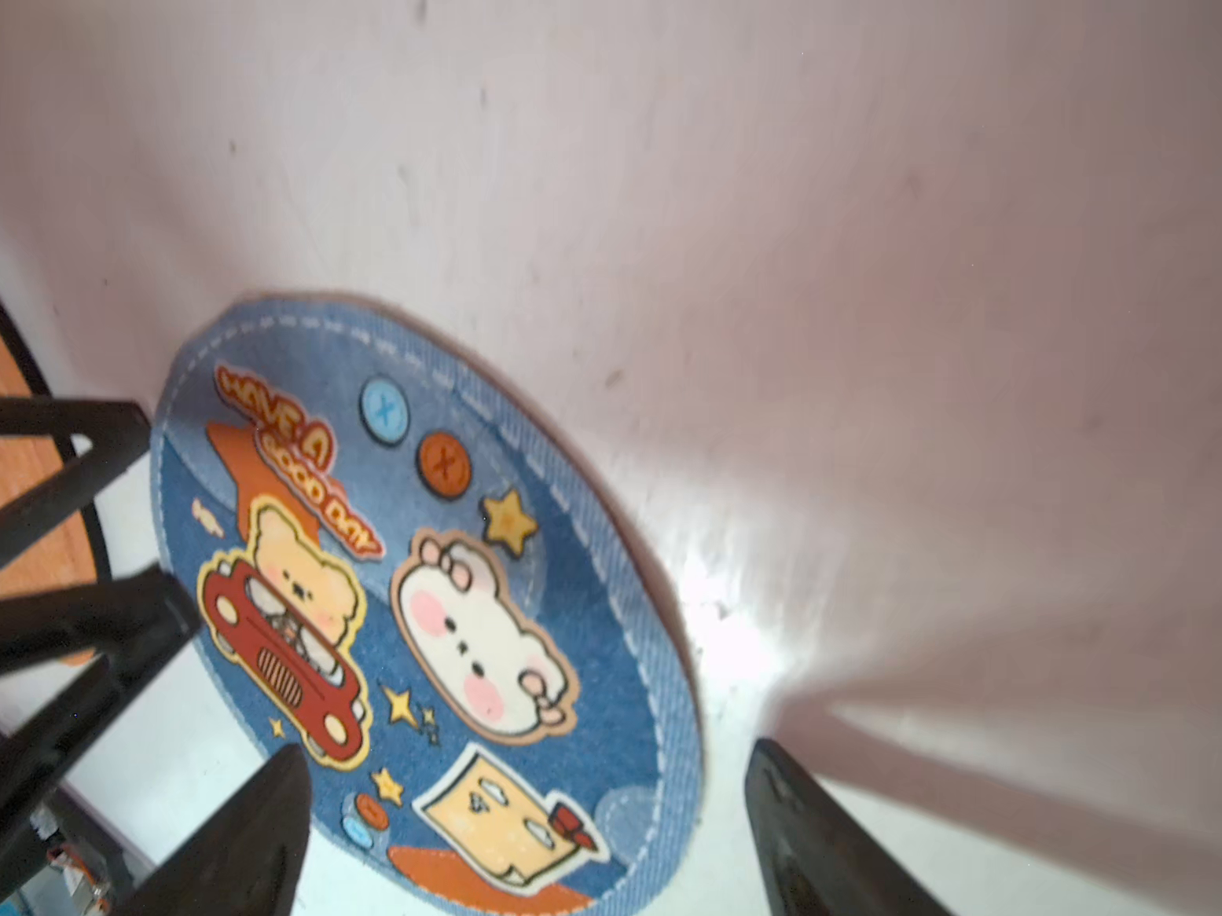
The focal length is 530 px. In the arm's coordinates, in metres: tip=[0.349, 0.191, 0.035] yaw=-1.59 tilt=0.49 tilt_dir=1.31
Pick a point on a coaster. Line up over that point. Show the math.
Coaster: pixel (440, 636)
Where the gripper would land: (592, 684)
Error right in the image ≈ -0.042 m
Error up in the image ≈ -0.004 m
Image right, in the arm's axes = (cos(yaw), sin(yaw)) = (cos(-1.59), sin(-1.59)) = (-0.019, -1.000)
Image up, in the arm's axes = (-sin(yaw), cos(yaw)) = (1.000, -0.019)
Move = error right × image right + error up × image up = -0.042 × (-0.019, -1.000) + (-0.004) × (1.000, -0.019) = (-0.003, 0.042) m
Goal = tip + move = (0.349, 0.191) + (-0.003, 0.042) = (0.346, 0.233) m
Distance to move = √((-0.003)² + 0.042²) = 0.042 m
Lined up before the move (within 0.02 m)? 0.042 ≥ 0.02, so no
